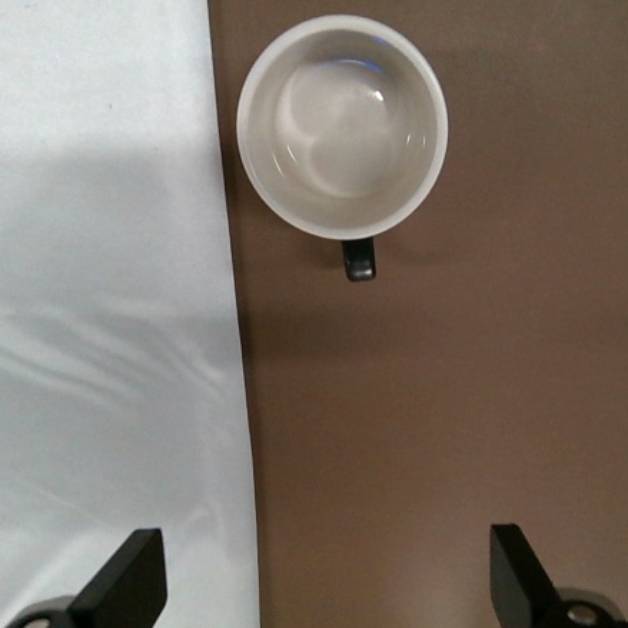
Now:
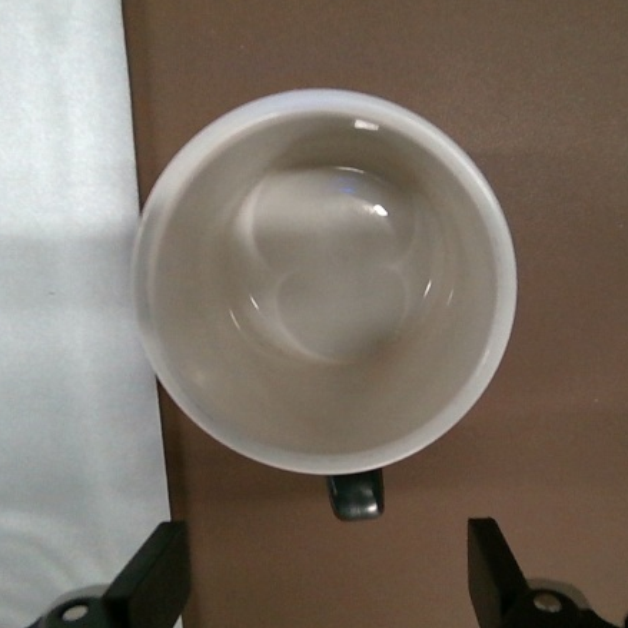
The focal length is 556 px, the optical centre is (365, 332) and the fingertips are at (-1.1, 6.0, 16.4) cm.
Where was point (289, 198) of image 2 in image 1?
[314, 82]
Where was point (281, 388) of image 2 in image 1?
[314, 206]
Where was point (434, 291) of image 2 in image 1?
[411, 145]
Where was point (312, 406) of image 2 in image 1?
[333, 213]
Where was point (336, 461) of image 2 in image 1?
[347, 231]
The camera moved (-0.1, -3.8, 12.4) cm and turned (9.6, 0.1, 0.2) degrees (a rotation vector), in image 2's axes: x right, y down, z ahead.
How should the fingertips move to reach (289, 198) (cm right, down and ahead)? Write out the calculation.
Same point in image 1: (314, 82)
Lens distortion: small
Without the rotation = (314, 82) rotated by (-9.6, -0.1, -0.2) degrees = (315, 187)
Parallax in x = 315 - 289 = 26 px
Pixels from centre = 315 - 365 = -50 px
Depth = (focal length · move right - pixels from centre · move ahead) / parallax = (556 · (-0.1) - (-50) · 12.4) / 26 = (-55.6 - (-620)) / 26 = 564.4 / 26 = 21.7 cm
Right of the camera = (x - centre x) · depth / focal length = (289 - 365) · 21.7 / 556 = -3.0 cm
Down from the camera = (y - centre y) · depth / focal length = (198 - 332) · 21.7 / 556 = -5.2 cm
From the fingertips = (right, down, depth) - fingertips = (-3.0, -5.2, 21.7) - (-1.1, 6.0, 16.4) = (-1.9, -11.2, 5.3) cm
If I closed now, would that point be between the fingertips? no
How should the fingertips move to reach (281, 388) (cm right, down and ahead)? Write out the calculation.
Same point in image 1: (314, 206)
Lens distortion: small
Without the rotation = (314, 206) rotated by (-9.6, -0.1, -0.2) degrees = (314, 301)
Parallax in y = 301 - 388 = -87 px
Pixels from centre = 301 - 332 = -31 px
Depth = (focal length · move down - pixels from centre · move ahead) / parallax = (556 · (-3.8) - (-31) · 12.4) / (-87) = (-2112.8 - (-384.4)) / (-87) = -1728.4 / (-87) = 19.9 cm
Right of the camera = (x - centre x) · depth / focal length = (281 - 365) · 19.9 / 556 = -3.0 cm
Down from the camera = (y - centre y) · depth / focal length = (388 - 332) · 19.9 / 556 = 2.0 cm
From the fingertips = (right, down, depth) - fingertips = (-3.0, 2.0, 19.9) - (-1.1, 6.0, 16.4) = (-1.9, -4.0, 3.5) cm
If I closed now, would that point be between the fingertips? no
